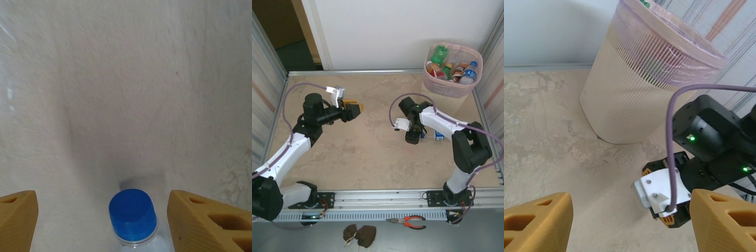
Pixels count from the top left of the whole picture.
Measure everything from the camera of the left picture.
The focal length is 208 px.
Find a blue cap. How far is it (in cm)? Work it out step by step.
Position in the image: (133, 215)
Endpoints: (111, 222), (153, 209)
Size in the image = √((153 − 111)² + (222 − 209)²) = 44 px
Real size ≈ 2.9 cm
Distance = focal length × real size / size in the image = 208 × 2.9 / 44 = 13.7 cm
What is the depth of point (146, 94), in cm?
12.9
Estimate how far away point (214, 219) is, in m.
0.071
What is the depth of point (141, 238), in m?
0.130
